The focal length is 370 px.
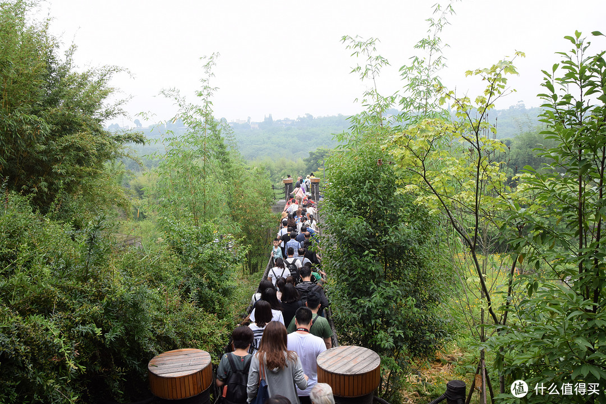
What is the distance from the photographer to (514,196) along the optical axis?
2.69m

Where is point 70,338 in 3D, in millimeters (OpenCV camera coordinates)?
(-1483, 868, 2334)

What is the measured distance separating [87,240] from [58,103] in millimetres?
3741

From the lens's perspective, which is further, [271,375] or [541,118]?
[271,375]

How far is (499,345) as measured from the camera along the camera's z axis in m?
1.99

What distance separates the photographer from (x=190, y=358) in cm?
289

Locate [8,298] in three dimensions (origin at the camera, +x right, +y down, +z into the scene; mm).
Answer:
(-1819, 594, 2258)

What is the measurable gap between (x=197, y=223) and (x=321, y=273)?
3319 mm

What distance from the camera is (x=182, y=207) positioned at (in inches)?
301

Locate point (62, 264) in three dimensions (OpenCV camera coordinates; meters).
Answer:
(-1.66, 0.43, 2.53)

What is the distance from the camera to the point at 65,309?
2400 millimetres

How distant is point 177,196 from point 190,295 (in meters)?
3.99

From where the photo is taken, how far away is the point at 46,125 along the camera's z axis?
416 cm

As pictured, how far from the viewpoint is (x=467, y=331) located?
4418mm

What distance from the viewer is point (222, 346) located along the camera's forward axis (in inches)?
160

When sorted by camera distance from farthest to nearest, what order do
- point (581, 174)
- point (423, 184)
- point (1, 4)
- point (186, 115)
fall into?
point (186, 115) > point (1, 4) > point (423, 184) > point (581, 174)

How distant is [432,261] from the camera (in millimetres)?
4223

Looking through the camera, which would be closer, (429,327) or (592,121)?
(592,121)

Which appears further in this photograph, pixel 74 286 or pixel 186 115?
pixel 186 115

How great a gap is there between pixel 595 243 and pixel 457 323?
2.77 m

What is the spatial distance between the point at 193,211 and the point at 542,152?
6.66m

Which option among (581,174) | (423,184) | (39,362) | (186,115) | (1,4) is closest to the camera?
(581,174)

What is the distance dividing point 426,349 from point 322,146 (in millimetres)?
2840
